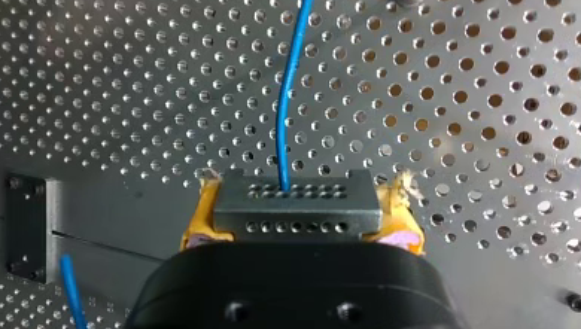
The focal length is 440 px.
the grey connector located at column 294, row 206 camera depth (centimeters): 11.2
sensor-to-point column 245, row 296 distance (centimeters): 7.5
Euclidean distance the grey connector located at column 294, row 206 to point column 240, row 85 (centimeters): 23.0
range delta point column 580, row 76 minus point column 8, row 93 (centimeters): -15.3
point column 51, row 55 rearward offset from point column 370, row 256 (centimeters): 29.8
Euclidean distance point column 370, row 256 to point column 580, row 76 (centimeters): 24.0
